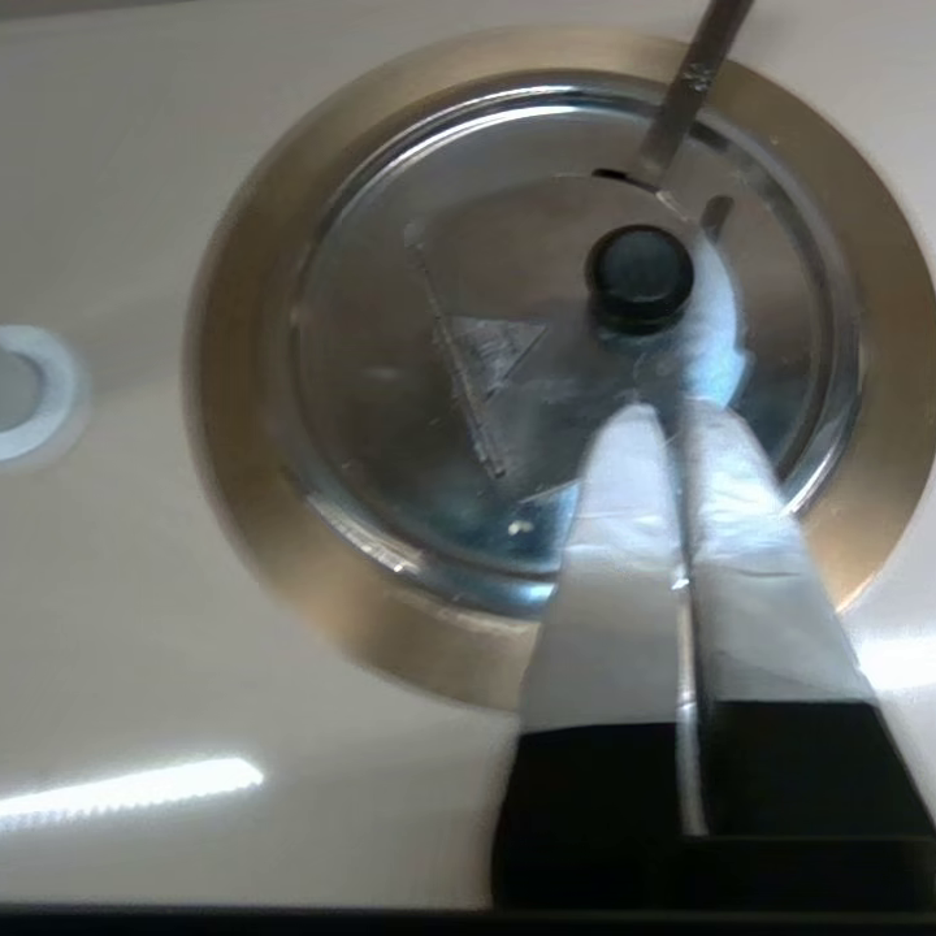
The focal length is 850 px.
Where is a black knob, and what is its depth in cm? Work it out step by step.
Location: (642, 274)
Edge pixels: (635, 225), (645, 336)
Span in pixels = sqrt((645 - 635)^2 + (336 - 225)^2) = 111 px
Real span ≈ 4.6 cm
Distance from the camera = focal length * real span / span in pixels = 850 * 4.6 / 111 = 35.2 cm
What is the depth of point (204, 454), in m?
0.327
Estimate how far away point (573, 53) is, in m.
0.386
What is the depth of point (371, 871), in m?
0.288
